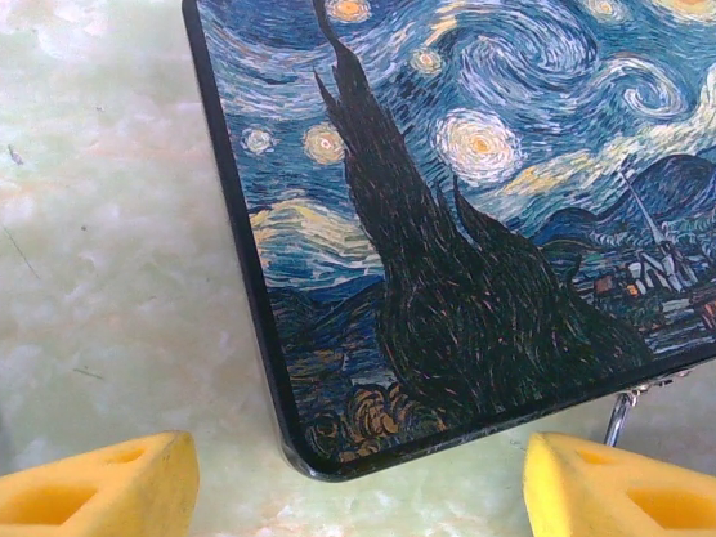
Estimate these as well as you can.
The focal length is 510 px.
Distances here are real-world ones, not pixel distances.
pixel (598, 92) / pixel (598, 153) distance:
30 mm
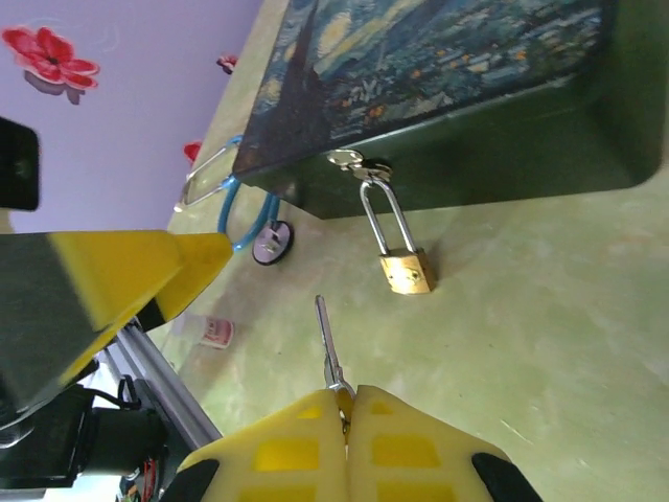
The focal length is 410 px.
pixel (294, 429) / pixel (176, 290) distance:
195 mm
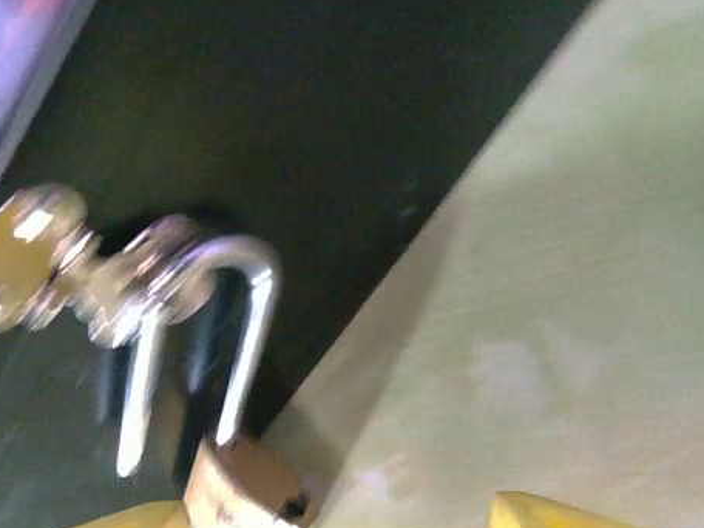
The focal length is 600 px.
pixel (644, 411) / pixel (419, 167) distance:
60 mm
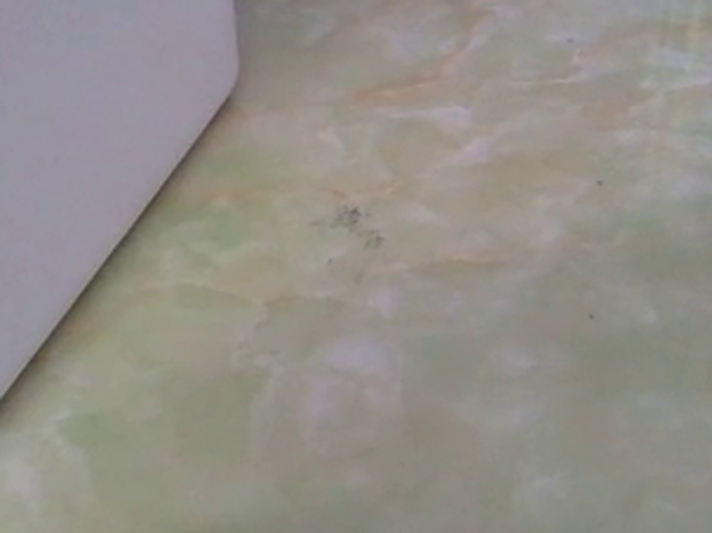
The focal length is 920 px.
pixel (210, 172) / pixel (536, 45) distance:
114 mm
